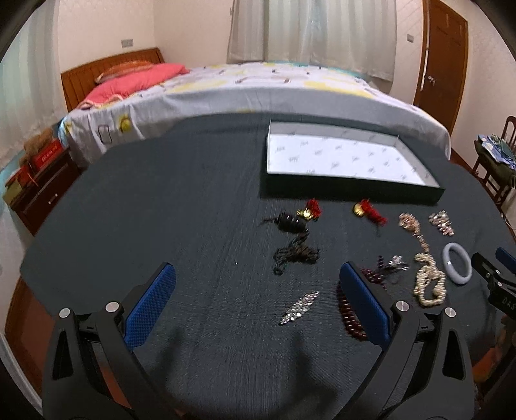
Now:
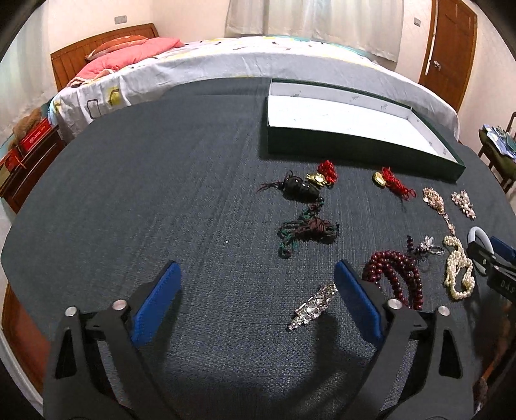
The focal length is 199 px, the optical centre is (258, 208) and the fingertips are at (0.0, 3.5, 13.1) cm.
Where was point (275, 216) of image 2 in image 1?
[272, 244]
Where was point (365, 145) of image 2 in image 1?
[348, 183]
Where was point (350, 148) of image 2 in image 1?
[334, 186]
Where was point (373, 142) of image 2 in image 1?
[355, 180]
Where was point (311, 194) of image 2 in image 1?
[299, 227]
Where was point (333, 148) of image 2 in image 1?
[320, 187]
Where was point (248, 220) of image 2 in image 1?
[251, 247]
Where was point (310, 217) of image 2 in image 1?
[297, 245]
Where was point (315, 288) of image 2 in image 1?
[300, 295]
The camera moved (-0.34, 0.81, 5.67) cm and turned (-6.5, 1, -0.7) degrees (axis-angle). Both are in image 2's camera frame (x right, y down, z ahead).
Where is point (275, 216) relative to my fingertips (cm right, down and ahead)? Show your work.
Match in image 1: (272, 244)
Lens distortion: small
With the camera's turn undone = (272, 244) rotated by (6.5, -1, 0.7) degrees = (268, 221)
Shift in x = 268 - 275 = -7 px, too small to triangulate
Depth by eye: about 16.3 cm
Right of the camera = (x - centre x) * depth / focal length = (275 - 258) * 16.3 / 199 = 1.4 cm
Down from the camera = (y - centre y) * depth / focal length = (216 - 208) * 16.3 / 199 = 0.7 cm
From the fingertips = (right, down, depth) - fingertips = (1.4, 0.7, 16.3) - (0.0, 3.5, 13.1) = (1.4, -2.8, 3.2) cm
Would the fingertips close on that exact spot? no
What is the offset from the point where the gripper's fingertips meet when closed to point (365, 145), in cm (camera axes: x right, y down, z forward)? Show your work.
Match in image 1: (348, 183)
Lens distortion: too large to triangulate
Depth by eye: about 19.1 cm
Right of the camera: about 12.0 cm
Down from the camera: about -7.0 cm
From the fingertips = (right, down, depth) - fingertips = (12.0, -7.0, 19.1) - (0.0, 3.5, 13.1) = (12.0, -10.5, 6.0) cm
Would the fingertips close on that exact spot? no
